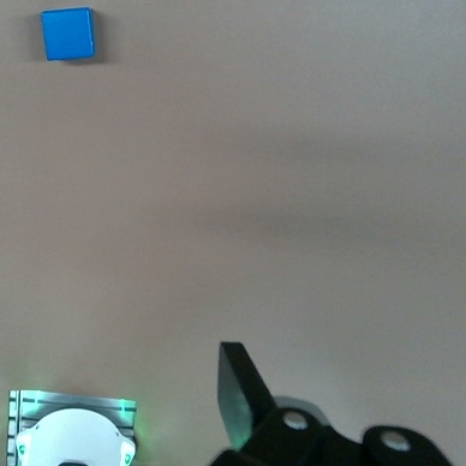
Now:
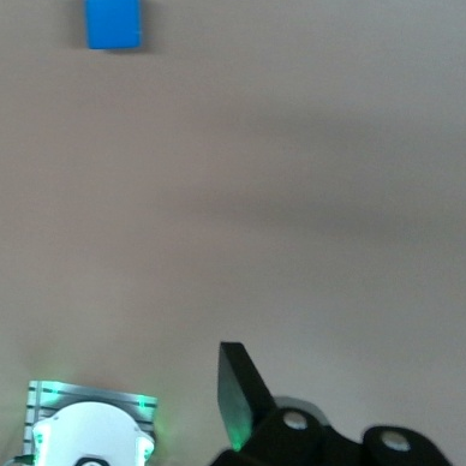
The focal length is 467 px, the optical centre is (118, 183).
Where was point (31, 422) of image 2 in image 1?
[13, 434]
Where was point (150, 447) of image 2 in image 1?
[132, 451]
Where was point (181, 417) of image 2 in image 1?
[162, 420]
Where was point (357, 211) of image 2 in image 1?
[314, 206]
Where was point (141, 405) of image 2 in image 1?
[121, 410]
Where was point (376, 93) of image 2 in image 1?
[321, 91]
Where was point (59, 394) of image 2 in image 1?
[39, 403]
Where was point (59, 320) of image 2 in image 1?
[35, 327]
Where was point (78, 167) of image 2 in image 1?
[45, 175]
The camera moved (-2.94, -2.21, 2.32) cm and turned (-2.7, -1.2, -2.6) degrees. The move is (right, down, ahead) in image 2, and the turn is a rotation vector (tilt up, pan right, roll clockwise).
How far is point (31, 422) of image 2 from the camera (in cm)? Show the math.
In image 1: (13, 434)
Lens distortion: small
Corrected for the turn = (13, 434) rotated by (2.7, 1.2, 2.6) degrees = (15, 401)
Shift in y = 401 - 422 = -21 px
Pixels from centre = 401 - 183 = 218 px
Depth = (focal length * move down - pixels from centre * move ahead) / shift = (467 * (-2.21) - 218 * 2.32) / (-21) = (-1032.07 - 505.76) / (-21) = -1537.83 / (-21) = 73.2 cm
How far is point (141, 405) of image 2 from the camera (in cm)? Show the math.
In image 1: (121, 410)
Lens distortion: small
Corrected for the turn = (121, 410) rotated by (2.7, 1.2, 2.6) degrees = (121, 384)
Shift in y = 384 - 405 = -21 px
Pixels from centre = 384 - 183 = 201 px
Depth = (focal length * move down - pixels from centre * move ahead) / shift = (467 * (-2.21) - 201 * 2.32) / (-21) = (-1032.07 - 466.32) / (-21) = -1498.39 / (-21) = 71.4 cm
